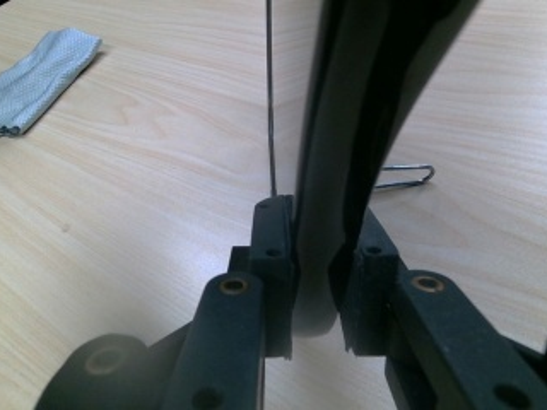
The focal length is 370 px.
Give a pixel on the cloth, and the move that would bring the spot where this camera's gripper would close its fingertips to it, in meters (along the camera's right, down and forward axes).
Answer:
(23, 81), offset (-0.234, -0.118, 0.220)

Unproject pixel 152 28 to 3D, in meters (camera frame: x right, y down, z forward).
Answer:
(-0.118, -0.174, 0.363)

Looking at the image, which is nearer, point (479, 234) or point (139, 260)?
point (479, 234)

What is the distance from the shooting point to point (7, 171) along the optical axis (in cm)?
26.8

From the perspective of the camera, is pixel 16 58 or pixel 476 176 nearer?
pixel 476 176

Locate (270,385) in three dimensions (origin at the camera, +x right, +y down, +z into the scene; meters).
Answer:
(-0.001, 0.074, 0.151)

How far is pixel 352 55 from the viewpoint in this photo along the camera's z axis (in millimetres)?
45

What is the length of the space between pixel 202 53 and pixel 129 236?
18.2cm

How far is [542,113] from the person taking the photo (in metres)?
0.212

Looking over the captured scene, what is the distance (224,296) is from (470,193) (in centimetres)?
16.5

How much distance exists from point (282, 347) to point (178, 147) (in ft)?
0.639

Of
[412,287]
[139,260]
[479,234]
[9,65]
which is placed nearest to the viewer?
[412,287]

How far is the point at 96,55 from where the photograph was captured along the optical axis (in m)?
0.350

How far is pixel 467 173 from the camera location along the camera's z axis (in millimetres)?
197

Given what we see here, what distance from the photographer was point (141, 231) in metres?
0.212

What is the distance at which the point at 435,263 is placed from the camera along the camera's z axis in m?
0.170

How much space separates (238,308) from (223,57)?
0.283m

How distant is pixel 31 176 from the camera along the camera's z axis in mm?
260
